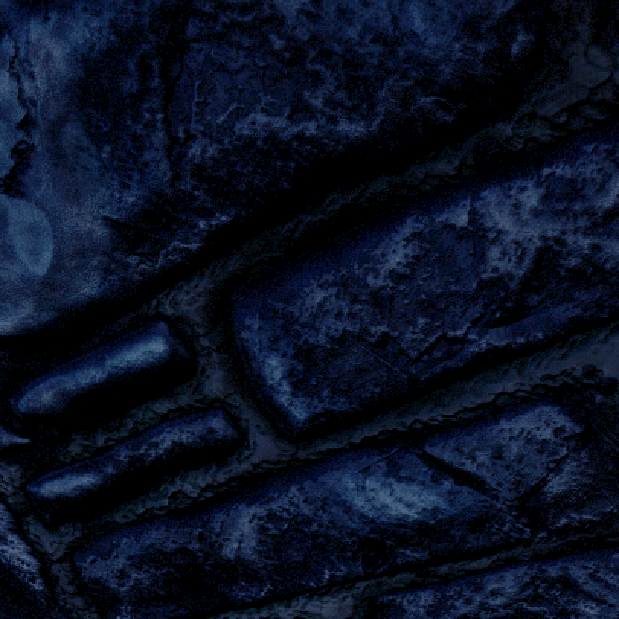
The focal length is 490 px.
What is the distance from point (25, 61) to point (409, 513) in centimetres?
125

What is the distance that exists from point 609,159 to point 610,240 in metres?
0.15

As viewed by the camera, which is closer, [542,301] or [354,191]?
[354,191]

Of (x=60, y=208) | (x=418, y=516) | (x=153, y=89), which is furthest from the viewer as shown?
(x=418, y=516)

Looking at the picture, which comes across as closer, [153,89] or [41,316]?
[153,89]

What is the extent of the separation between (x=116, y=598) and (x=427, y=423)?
0.97 metres

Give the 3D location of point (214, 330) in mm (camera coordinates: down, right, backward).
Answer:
(42, -207, -1038)

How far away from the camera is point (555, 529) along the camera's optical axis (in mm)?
1192

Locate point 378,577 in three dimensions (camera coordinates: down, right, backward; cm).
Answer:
(67, 17, -126)

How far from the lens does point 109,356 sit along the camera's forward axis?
1.07 m

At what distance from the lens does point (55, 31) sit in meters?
0.85

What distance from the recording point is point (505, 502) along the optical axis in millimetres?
1170

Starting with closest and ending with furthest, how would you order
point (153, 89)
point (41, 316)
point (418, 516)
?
1. point (153, 89)
2. point (41, 316)
3. point (418, 516)

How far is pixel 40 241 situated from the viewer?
3.21 ft

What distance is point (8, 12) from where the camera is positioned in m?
0.84

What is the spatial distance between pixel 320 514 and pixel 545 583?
0.58 meters

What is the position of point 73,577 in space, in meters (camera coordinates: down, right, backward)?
(0.72, -0.63, -1.29)

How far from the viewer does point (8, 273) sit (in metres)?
1.00

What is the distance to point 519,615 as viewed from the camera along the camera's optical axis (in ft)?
4.22

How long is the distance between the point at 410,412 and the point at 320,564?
487 mm

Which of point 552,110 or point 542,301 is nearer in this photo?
point 552,110

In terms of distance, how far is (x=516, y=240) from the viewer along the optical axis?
959 millimetres

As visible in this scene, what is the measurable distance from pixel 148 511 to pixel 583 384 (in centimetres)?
105
